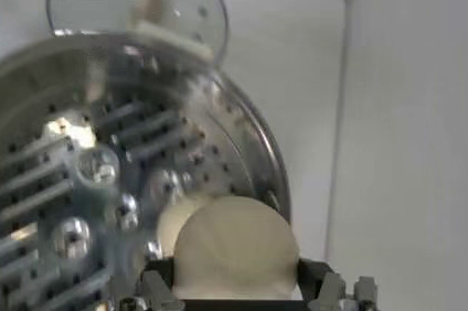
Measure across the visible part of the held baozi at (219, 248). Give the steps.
Actual size ≈ 8.0 cm
Endpoints: (172, 248), (297, 248)
Apparent size = 297 - 172 = 125 px
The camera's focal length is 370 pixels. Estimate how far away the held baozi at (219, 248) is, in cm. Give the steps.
Distance from the camera = focal length · actual size / apparent size = 370 · 8.0 / 125 = 23.7 cm
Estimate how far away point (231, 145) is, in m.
0.40
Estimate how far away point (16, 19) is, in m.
0.54
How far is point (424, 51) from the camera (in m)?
0.49
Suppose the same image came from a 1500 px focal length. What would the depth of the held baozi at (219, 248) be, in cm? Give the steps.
Distance from the camera = focal length · actual size / apparent size = 1500 · 8.0 / 125 = 96.0 cm
